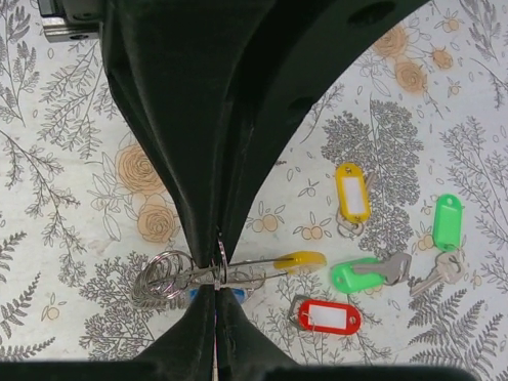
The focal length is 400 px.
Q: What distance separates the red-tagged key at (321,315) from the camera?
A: 285 mm.
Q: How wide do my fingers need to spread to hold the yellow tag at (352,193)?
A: 22 mm.
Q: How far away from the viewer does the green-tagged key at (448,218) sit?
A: 318 mm.
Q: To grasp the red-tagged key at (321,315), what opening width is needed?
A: 21 mm.
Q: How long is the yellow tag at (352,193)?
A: 48 mm.
